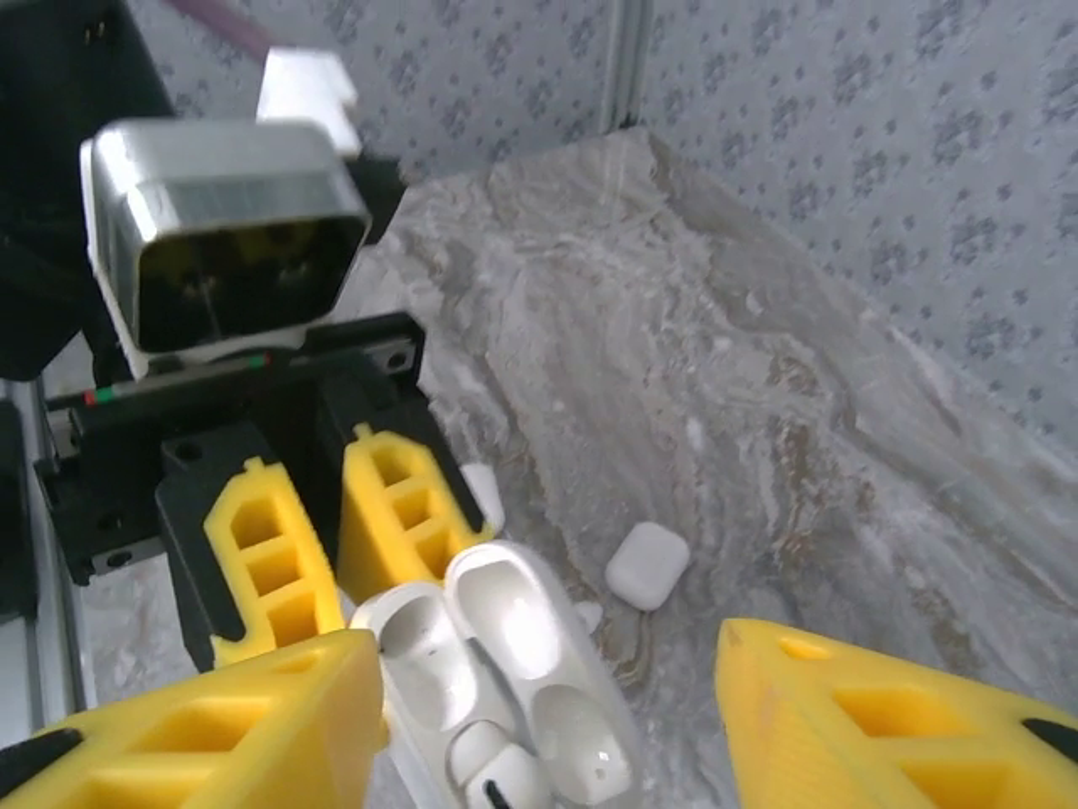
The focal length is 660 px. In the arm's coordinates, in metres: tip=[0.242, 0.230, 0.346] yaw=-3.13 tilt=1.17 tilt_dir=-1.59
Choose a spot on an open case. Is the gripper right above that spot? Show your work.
Open case: at (506, 649)
Spot straight below the gripper: (533, 744)
Offset right in the picture: about -0.006 m
Offset up in the picture: about 0.016 m
Picture right, in the arm's axes = (cos(yaw), sin(yaw)) = (cos(-3.13), sin(-3.13)) = (-1.000, -0.012)
Picture up, in the arm's axes = (-sin(yaw), cos(yaw)) = (0.012, -1.000)
Move = offset right * picture right + offset up * picture up = -0.006 * (-1.000, -0.012) + 0.016 * (0.012, -1.000) = (0.006, -0.016) m
New position = tip + move = (0.242, 0.230) + (0.006, -0.016) = (0.248, 0.214) m
Length of the move = sqrt(0.006^2 + (-0.016)^2) = 0.017 m
Lined up (within 0.02 m)? 0.017 < 0.02, so yes
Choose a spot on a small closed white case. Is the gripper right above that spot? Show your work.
Small closed white case: at (645, 563)
Spot straight below the gripper: (533, 744)
Offset right in the picture: about 0.088 m
Offset up in the picture: about 0.177 m
Picture right, in the arm's axes = (cos(yaw), sin(yaw)) = (cos(-3.13), sin(-3.13)) = (-1.000, -0.012)
Picture up, in the arm's axes = (-sin(yaw), cos(yaw)) = (0.012, -1.000)
Move = offset right * picture right + offset up * picture up = 0.088 * (-1.000, -0.012) + 0.177 * (0.012, -1.000) = (-0.086, -0.178) m
New position = tip + move = (0.242, 0.230) + (-0.086, -0.178) = (0.156, 0.052) m
Length of the move = sqrt((-0.086)^2 + (-0.178)^2) = 0.198 m
Lined up (within 0.02 m)? 0.198 >= 0.02, so no
